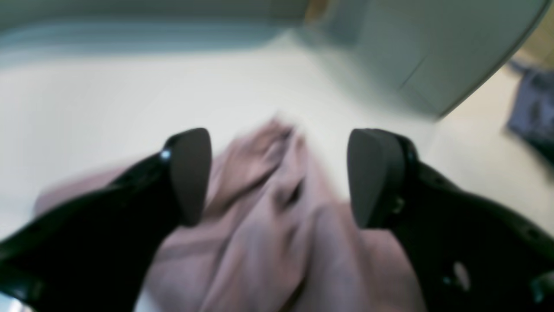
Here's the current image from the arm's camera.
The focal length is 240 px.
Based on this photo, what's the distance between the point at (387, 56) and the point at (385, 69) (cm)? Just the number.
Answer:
2.9
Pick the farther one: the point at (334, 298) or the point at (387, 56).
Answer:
point at (387, 56)
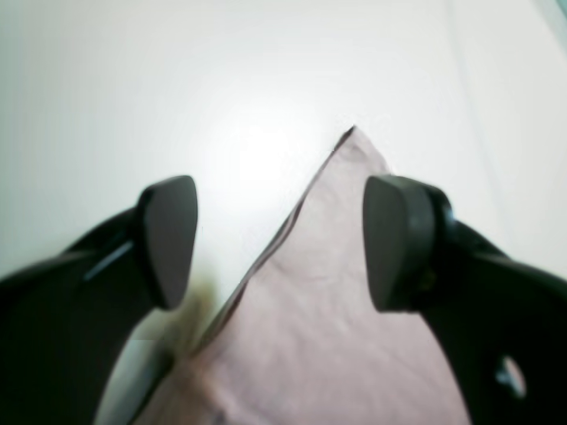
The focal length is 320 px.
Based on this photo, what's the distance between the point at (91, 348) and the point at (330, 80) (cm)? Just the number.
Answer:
25.0
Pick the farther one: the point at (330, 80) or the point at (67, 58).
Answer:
point at (330, 80)
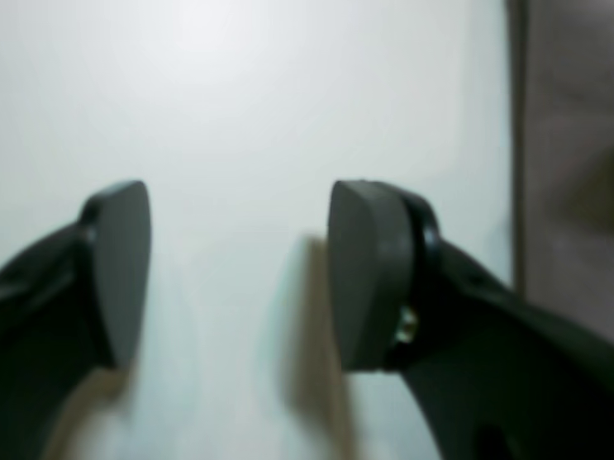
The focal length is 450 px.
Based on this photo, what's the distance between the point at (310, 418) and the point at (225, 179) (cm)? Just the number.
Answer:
7.5
